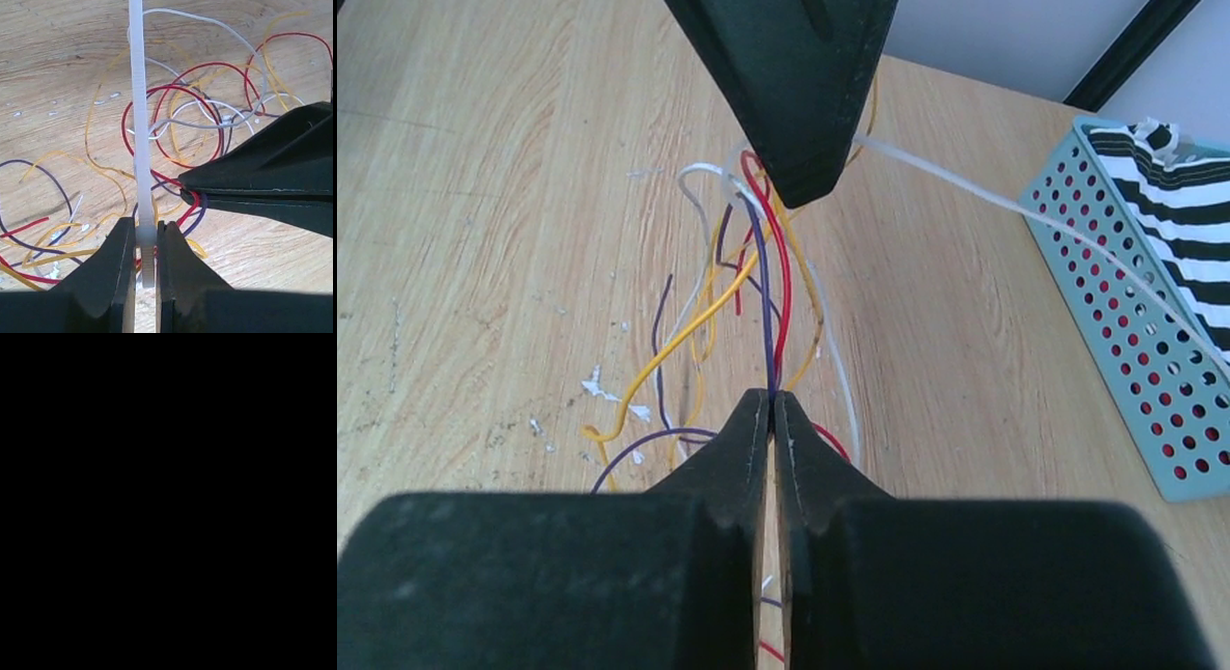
Question: How long would a straight line from the spot at pixel (173, 24) to the spot at pixel (248, 182) be?
A. 113.8 centimeters
B. 38.2 centimeters
C. 65.9 centimeters
D. 22.2 centimeters
Answer: D

Question: Distance of the spot at pixel (47, 162) from the lens?
A. 55.0 centimeters
B. 31.1 centimeters
Answer: B

Question: So which is further, the spot at pixel (163, 239) or the spot at pixel (85, 43)?
A. the spot at pixel (163, 239)
B. the spot at pixel (85, 43)
Answer: B

Question: Measure the straight-line distance from the spot at pixel (85, 43) to the spot at pixel (163, 239).
A. 24.7 centimeters
B. 15.0 centimeters
Answer: A

Question: checking depth order, the spot at pixel (248, 182) or the spot at pixel (173, 24) nearer the camera?
A. the spot at pixel (173, 24)
B. the spot at pixel (248, 182)
Answer: B

Question: how far is it the spot at pixel (94, 262) to the spot at pixel (6, 129)
A. 11.2 centimeters
B. 23.2 centimeters
C. 48.2 centimeters
D. 5.4 centimeters
Answer: B

Question: Tell me if the spot at pixel (6, 129) is beyond 56 centimeters from the camera.
A. Yes
B. No
Answer: B

Question: How far is the spot at pixel (94, 262) from me, looking through this camera?
A. 5.6 centimeters
B. 9.8 centimeters
Answer: B

